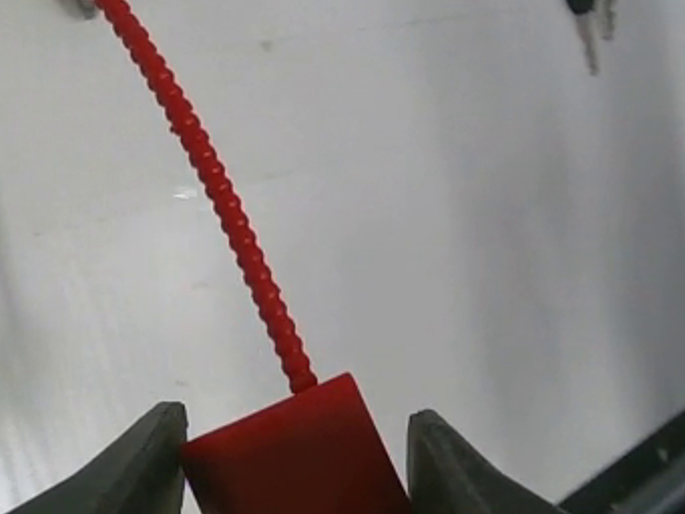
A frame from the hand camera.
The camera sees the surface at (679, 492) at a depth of 45 centimetres.
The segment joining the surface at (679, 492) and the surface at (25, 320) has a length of 39 centimetres.
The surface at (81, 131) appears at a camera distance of 24 centimetres.
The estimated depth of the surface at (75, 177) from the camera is 24 centimetres.
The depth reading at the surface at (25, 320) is 23 centimetres.
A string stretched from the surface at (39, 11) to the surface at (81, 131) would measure 4 centimetres.
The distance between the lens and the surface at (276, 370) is 29 centimetres.
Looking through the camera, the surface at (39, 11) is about 24 centimetres away.
